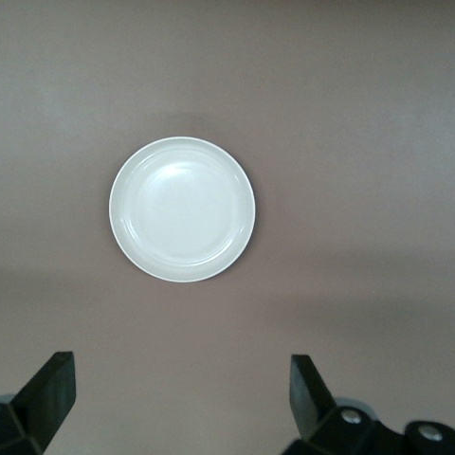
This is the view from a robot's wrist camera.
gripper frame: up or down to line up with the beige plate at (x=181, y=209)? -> up
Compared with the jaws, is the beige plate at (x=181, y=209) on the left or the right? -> left
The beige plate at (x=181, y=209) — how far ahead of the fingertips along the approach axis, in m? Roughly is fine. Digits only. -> 0.36
